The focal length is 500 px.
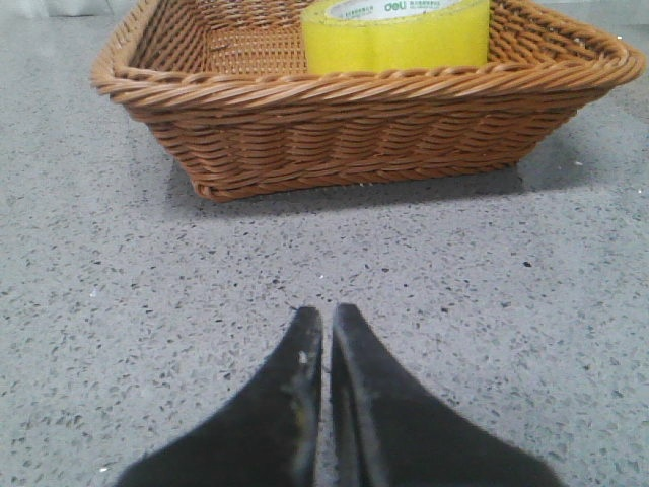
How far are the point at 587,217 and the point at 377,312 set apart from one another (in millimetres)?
122

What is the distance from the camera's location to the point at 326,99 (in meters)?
0.190

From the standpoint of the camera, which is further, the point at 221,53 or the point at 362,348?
the point at 221,53

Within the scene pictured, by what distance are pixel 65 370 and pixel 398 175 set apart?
166mm

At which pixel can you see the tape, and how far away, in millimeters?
[398, 36], 259 millimeters

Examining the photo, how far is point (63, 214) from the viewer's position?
0.234 m

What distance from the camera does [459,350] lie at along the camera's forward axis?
17.1 cm

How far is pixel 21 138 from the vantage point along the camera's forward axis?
0.975ft

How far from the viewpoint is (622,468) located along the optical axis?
0.138m

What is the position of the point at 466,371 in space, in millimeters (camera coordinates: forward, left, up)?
(164, -46, -48)

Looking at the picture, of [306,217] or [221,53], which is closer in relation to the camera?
[306,217]

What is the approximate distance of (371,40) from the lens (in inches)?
10.36

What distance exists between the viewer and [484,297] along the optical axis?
0.630 feet

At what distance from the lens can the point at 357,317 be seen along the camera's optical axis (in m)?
0.106

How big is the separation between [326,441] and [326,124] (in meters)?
0.121

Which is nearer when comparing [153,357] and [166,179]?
[153,357]

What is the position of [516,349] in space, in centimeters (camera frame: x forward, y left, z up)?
(17.1, -6.5, -4.3)

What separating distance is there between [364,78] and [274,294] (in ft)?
0.298

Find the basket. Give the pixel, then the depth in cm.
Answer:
(355, 121), 20.7 cm
